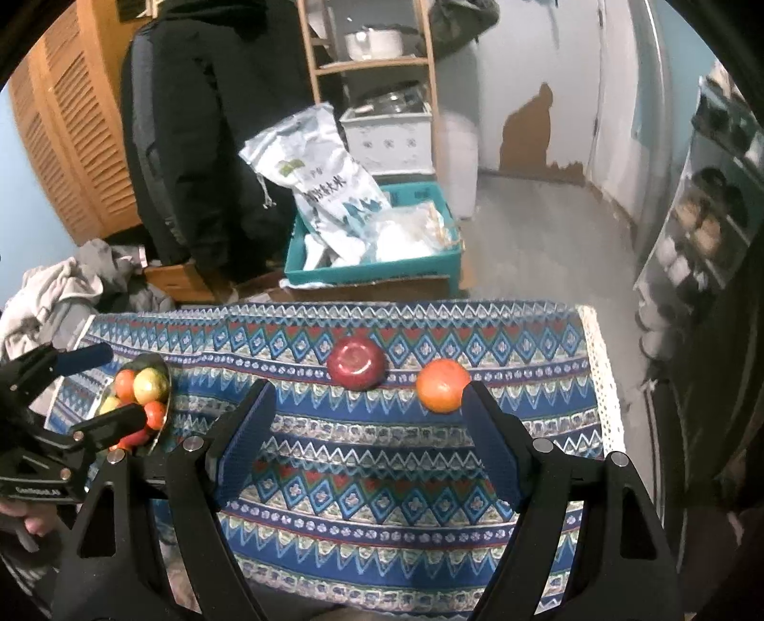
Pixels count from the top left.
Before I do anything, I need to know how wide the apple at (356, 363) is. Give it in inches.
About 2.8 in
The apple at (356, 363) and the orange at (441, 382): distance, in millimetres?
About 101 mm
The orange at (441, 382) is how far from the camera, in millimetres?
About 314 mm
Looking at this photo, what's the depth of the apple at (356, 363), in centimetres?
About 34.2 cm
